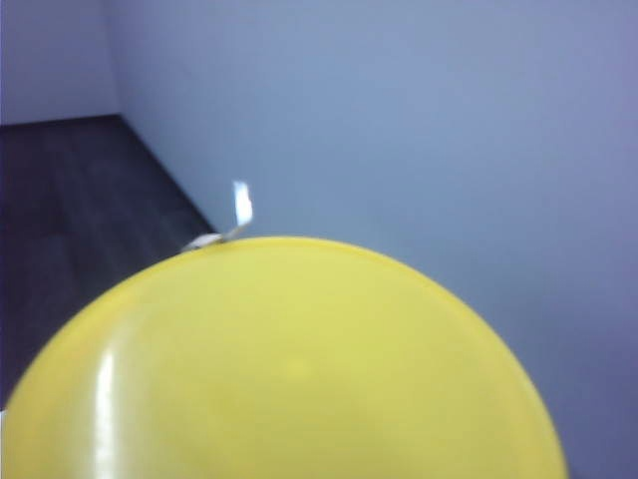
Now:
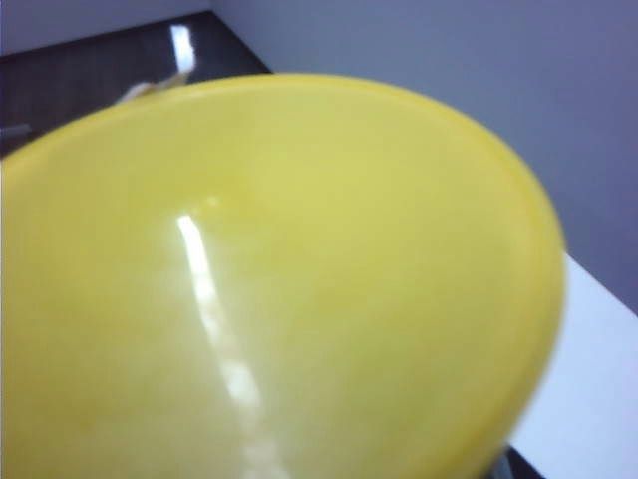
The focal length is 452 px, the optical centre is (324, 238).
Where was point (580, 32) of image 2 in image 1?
[400, 206]
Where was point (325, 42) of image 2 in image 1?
[219, 170]
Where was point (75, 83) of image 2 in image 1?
out of view
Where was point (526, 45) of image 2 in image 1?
[367, 208]
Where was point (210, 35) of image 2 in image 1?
[114, 142]
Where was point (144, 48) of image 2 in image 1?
[40, 148]
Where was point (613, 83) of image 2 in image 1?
[424, 246]
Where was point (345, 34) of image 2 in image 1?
[235, 168]
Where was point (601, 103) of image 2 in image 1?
[418, 260]
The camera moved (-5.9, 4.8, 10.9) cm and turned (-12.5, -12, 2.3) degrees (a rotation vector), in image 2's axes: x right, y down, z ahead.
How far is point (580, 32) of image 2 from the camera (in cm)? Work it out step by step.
Same point in image 1: (400, 206)
Lens distortion: small
Corrected for the turn = (400, 206) rotated by (12.5, 12, -2.3) degrees = (505, 93)
Shift in x = 505 − 580 = -75 px
Pixels from centre = 505 − 324 = 181 px
Depth = (focal length × move right − pixels from centre × move ahead) / shift = (452 × (-5.9) − 181 × 10.9) / (-75) = (-2666.8 − 1972.9) / (-75) = -4639.7 / (-75) = 61.9 cm
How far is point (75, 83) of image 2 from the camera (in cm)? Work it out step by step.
Same point in image 1: out of view, so can't triangulate
Depth by eye ≈ 252.5 cm
